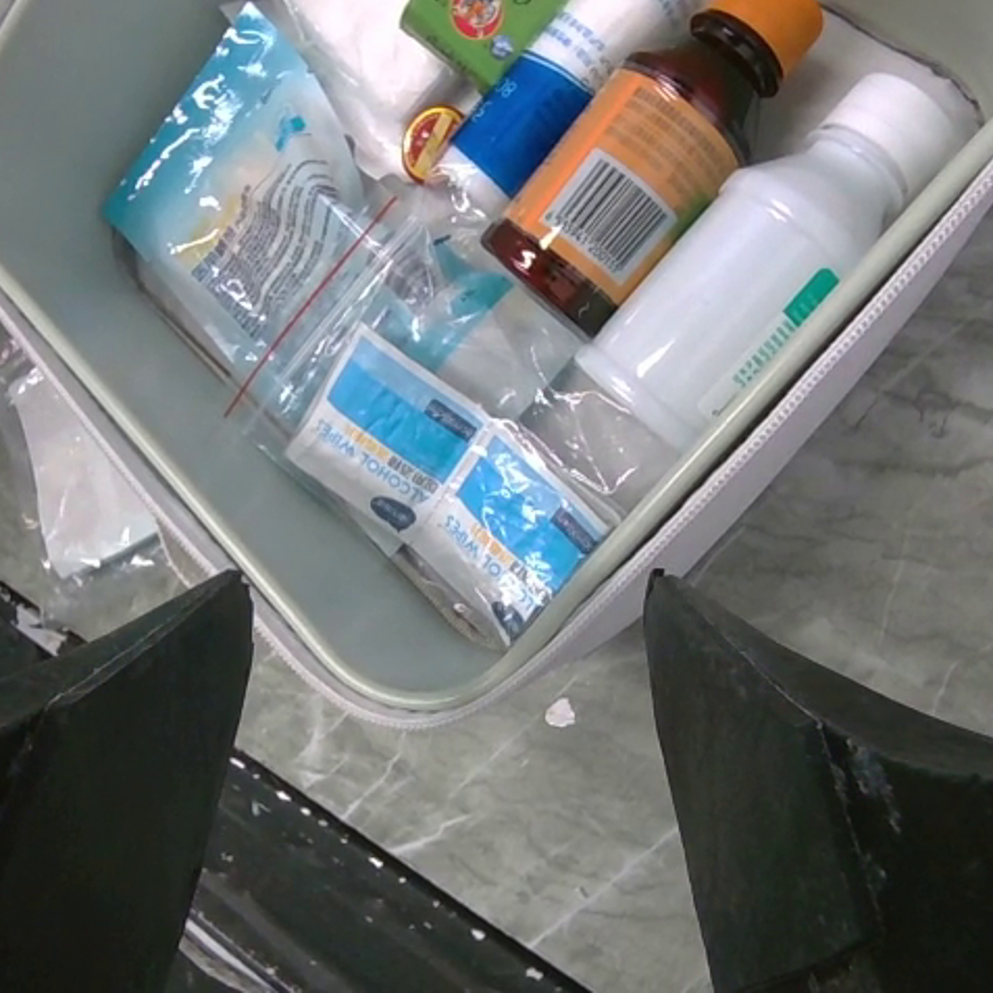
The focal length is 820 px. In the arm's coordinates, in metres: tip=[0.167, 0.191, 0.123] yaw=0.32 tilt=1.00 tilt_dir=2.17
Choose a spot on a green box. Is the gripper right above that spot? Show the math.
Green box: pixel (475, 34)
Going straight down, the gripper lands at: (583, 575)
Offset right in the image ≈ -0.028 m
Offset up in the image ≈ 0.158 m
Image right, in the arm's axes = (cos(yaw), sin(yaw)) = (cos(0.32), sin(0.32)) = (0.949, 0.315)
Image up, in the arm's axes = (-sin(yaw), cos(yaw)) = (-0.315, 0.949)
Move = offset right × image right + offset up × image up = -0.028 × (0.949, 0.315) + 0.158 × (-0.315, 0.949) = (-0.076, 0.141) m
New position = tip + move = (0.167, 0.191) + (-0.076, 0.141) = (0.091, 0.332) m
Distance to move = √((-0.076)² + 0.141²) = 0.160 m
Lined up (within 0.02 m)? 0.160 ≥ 0.02, so no
